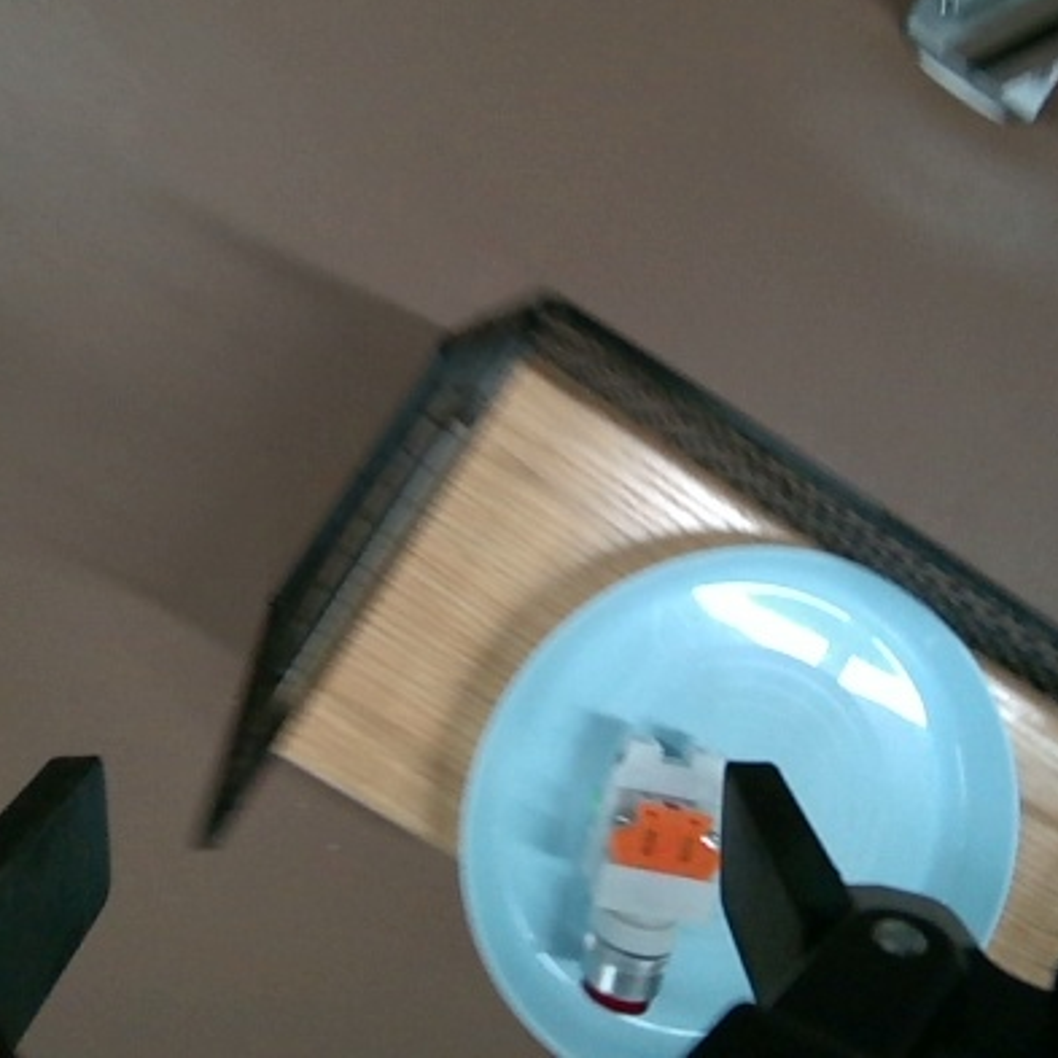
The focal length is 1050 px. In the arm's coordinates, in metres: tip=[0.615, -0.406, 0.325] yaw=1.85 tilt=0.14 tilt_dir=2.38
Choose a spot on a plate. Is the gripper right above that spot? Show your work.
Plate: pixel (835, 706)
Where the gripper would land: (386, 606)
Offset right in the picture ~ 0.148 m
Offset up in the picture ~ -0.038 m
Picture right, in the arm's axes = (cos(yaw), sin(yaw)) = (cos(1.85), sin(1.85)) = (-0.276, 0.961)
Picture up, in the arm's axes = (-sin(yaw), cos(yaw)) = (-0.961, -0.276)
Move = offset right * picture right + offset up * picture up = 0.148 * (-0.276, 0.961) + (-0.038) * (-0.961, -0.276) = (-0.004, 0.153) m
Goal = tip + move = (0.615, -0.406) + (-0.004, 0.153) = (0.611, -0.253) m
Distance to move = sqrt((-0.004)**2 + 0.153**2) = 0.153 m
Lined up (within 0.02 m)? 0.153 >= 0.02, so no
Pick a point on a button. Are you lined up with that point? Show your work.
Button: pixel (652, 857)
Where the gripper would land: (386, 606)
Offset right in the picture ~ 0.081 m
Offset up in the picture ~ -0.078 m
Picture right, in the arm's axes = (cos(yaw), sin(yaw)) = (cos(1.85), sin(1.85)) = (-0.276, 0.961)
Picture up, in the arm's axes = (-sin(yaw), cos(yaw)) = (-0.961, -0.276)
Move = offset right * picture right + offset up * picture up = 0.081 * (-0.276, 0.961) + (-0.078) * (-0.961, -0.276) = (0.053, 0.099) m
Goal = tip + move = (0.615, -0.406) + (0.053, 0.099) = (0.668, -0.307) m
Distance to move = sqrt(0.053**2 + 0.099**2) = 0.112 m
Lined up (within 0.02 m)? 0.112 >= 0.02, so no
